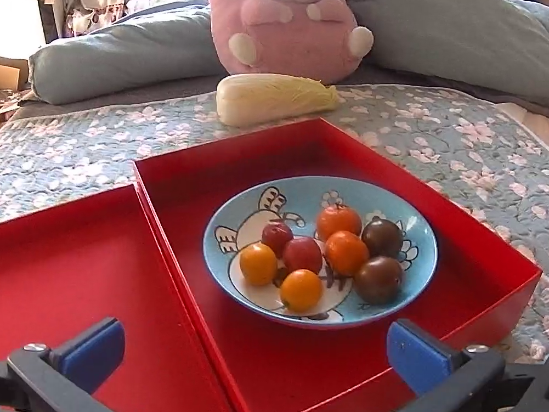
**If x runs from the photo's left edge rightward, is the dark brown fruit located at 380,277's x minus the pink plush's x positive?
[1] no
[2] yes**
2

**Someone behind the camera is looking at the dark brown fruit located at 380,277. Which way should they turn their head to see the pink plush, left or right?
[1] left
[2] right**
1

